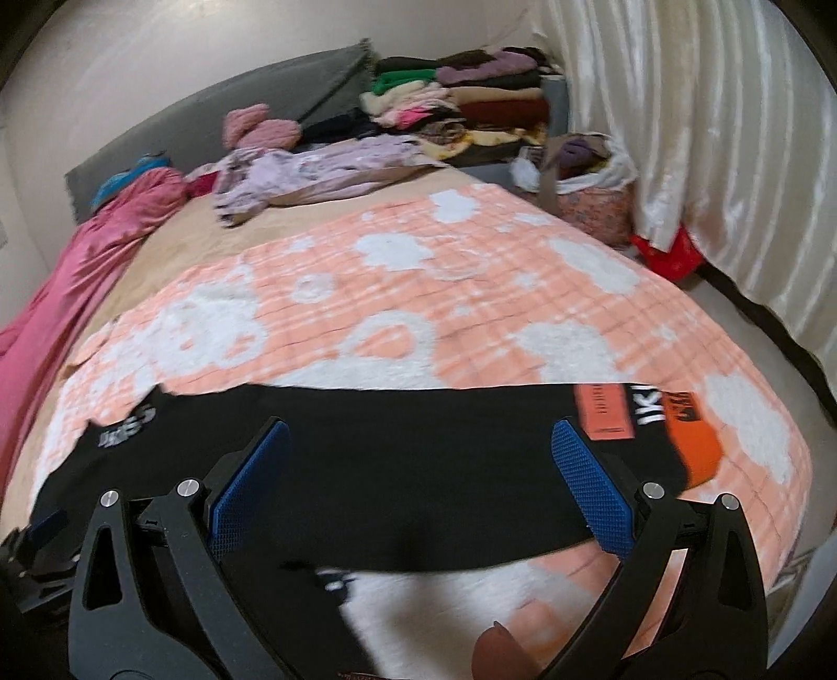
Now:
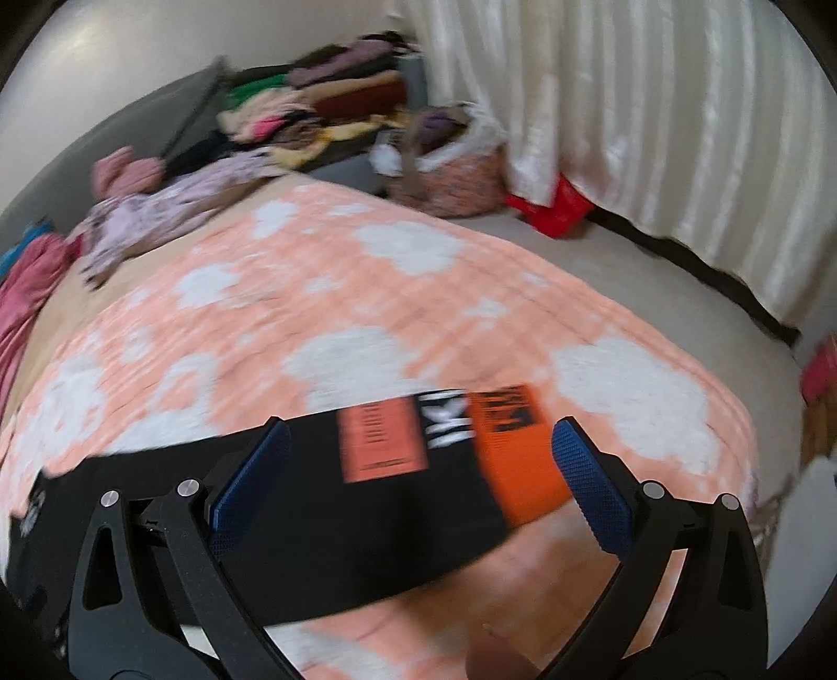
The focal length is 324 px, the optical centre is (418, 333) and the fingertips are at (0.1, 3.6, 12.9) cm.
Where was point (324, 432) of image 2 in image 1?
[563, 399]
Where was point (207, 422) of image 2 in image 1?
[432, 375]
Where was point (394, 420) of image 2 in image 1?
[613, 399]
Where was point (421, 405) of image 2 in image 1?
[631, 392]
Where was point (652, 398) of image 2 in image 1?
[760, 424]
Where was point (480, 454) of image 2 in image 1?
[669, 432]
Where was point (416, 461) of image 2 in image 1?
[630, 431]
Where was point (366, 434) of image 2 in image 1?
[596, 406]
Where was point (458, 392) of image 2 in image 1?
[654, 387]
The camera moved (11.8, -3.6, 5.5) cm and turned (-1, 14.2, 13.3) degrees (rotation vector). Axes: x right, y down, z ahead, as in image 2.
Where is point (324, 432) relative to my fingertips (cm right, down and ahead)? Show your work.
In image 1: (563, 399)
Lens distortion: too large to triangulate
Estimated depth: about 19.0 cm
Right of the camera: about -5.9 cm
Down from the camera: about 6.2 cm
Offset = (right, down, depth) - fingertips = (-5.9, 6.2, 19.0) - (0.1, 3.6, 12.9) = (-6.0, 2.6, 6.1) cm
Between the fingers? no
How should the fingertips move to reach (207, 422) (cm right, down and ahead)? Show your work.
In image 1: (432, 375)
Lens distortion: too large to triangulate
Estimated depth: about 20.8 cm
Right of the camera: about -16.5 cm
Down from the camera: about 7.0 cm
Offset = (right, down, depth) - fingertips = (-16.5, 7.0, 20.8) - (0.1, 3.6, 12.9) = (-16.6, 3.4, 7.9) cm
Between the fingers? no
